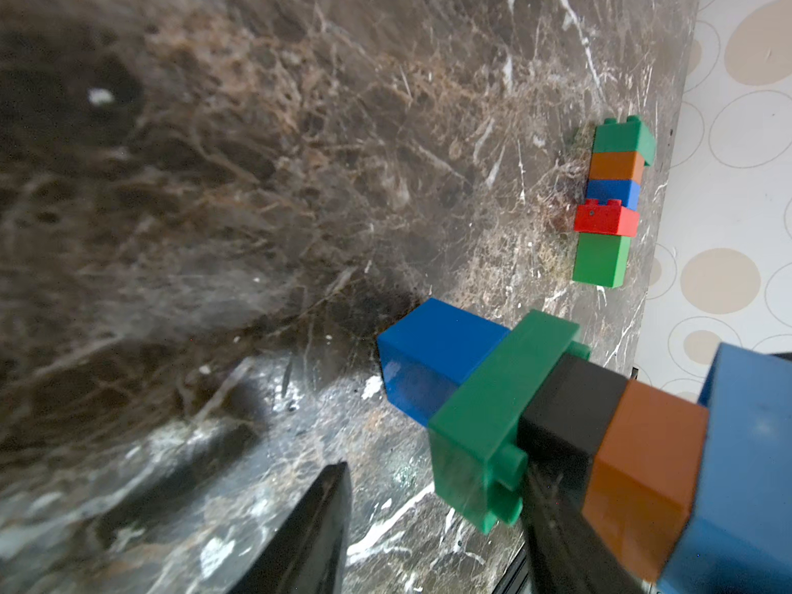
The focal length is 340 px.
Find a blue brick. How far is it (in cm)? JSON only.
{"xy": [435, 346], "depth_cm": 11.9}
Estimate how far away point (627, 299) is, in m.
0.481
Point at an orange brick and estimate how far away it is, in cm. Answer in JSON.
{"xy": [649, 454], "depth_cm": 8.1}
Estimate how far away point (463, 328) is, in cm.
12.6
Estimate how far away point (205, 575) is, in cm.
9.7
